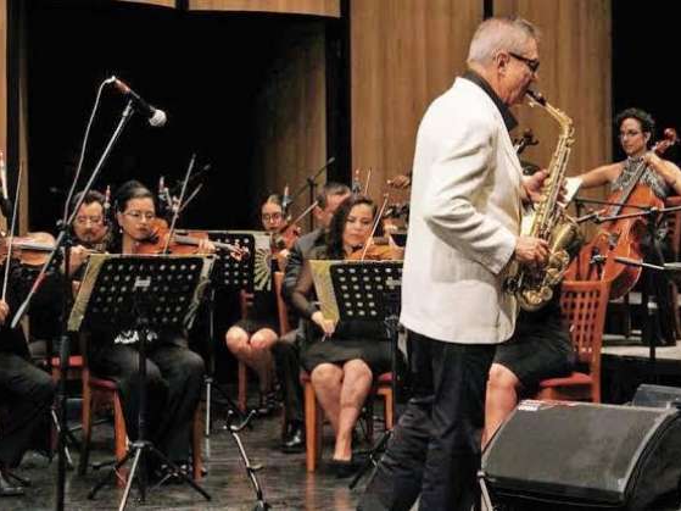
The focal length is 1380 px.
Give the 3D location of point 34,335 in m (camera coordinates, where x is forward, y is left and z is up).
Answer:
(8.17, 1.82, -0.48)

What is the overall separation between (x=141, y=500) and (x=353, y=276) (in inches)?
54.2

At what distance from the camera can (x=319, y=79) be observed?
10.6 meters

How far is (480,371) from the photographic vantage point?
4.16 metres

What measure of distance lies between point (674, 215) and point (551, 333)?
2259mm

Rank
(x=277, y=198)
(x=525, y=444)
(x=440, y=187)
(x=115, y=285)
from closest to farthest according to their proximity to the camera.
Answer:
1. (x=440, y=187)
2. (x=525, y=444)
3. (x=115, y=285)
4. (x=277, y=198)

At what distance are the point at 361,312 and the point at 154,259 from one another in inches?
40.8

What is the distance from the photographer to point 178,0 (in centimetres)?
976

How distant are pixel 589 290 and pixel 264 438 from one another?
2167mm

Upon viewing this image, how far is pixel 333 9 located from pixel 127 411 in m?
4.90

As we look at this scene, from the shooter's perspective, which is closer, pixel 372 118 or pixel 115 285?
pixel 115 285

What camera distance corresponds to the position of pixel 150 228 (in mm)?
6786

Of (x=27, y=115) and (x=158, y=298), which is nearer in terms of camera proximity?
(x=158, y=298)

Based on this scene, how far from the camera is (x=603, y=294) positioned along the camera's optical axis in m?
6.71

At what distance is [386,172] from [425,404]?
6.18m

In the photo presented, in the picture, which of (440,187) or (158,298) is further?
(158,298)

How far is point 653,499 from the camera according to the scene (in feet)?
15.4

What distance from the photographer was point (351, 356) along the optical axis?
680 centimetres

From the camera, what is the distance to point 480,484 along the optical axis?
4.58m

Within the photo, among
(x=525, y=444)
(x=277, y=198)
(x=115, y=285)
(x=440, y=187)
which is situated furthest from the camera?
(x=277, y=198)

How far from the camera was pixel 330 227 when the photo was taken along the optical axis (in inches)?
282

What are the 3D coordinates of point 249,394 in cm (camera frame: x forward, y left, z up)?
(986, 65, -100)

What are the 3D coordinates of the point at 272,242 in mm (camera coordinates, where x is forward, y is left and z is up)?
(9071, 450, 88)
